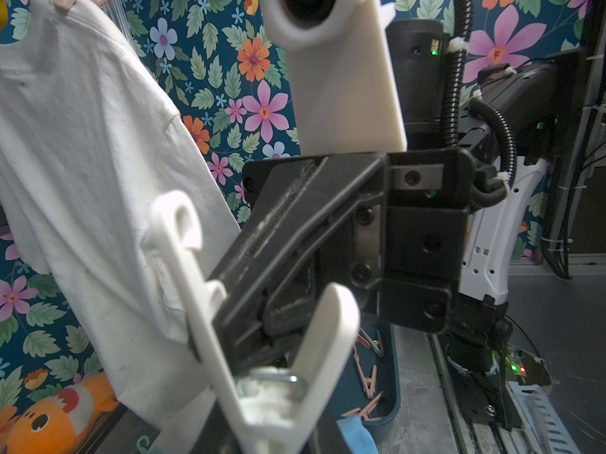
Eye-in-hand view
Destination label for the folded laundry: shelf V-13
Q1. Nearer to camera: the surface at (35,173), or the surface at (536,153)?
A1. the surface at (35,173)

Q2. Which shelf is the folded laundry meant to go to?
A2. Shelf V-13

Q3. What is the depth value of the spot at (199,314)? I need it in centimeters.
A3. approximately 5.7 centimeters

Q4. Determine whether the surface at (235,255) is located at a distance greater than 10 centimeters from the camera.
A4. no

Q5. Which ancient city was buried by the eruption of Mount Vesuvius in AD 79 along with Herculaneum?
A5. Pompeii

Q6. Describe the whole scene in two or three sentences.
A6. A pale garment hangs on the left in front of a wall covered in a colourful floral pattern. Black and white robotic parts fill the centre and right, with cables running along them. Below are a dark bin holding pinkish clothespins and, in the lower left corner, an orange plush toy.

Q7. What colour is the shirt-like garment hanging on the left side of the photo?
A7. White

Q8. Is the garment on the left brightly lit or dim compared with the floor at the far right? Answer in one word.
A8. Bright

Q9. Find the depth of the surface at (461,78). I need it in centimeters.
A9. approximately 15.1 centimeters

